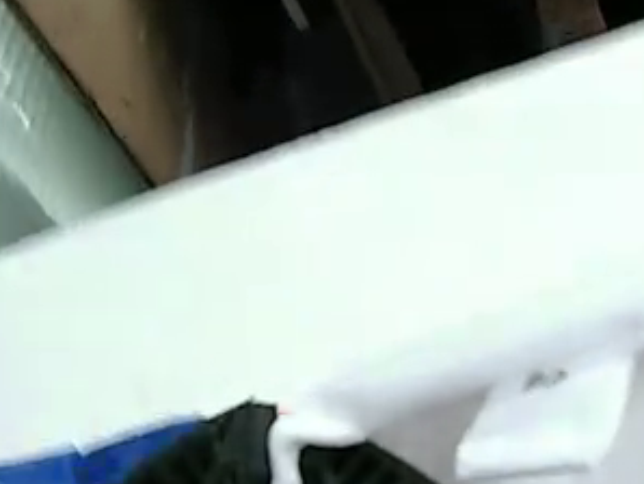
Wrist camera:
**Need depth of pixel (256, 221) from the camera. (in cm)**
54.7 cm

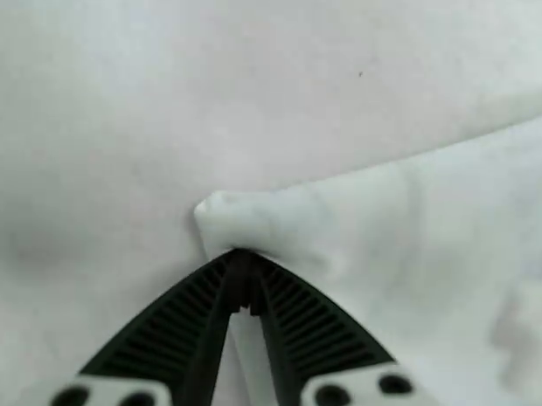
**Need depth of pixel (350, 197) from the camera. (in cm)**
11.9 cm

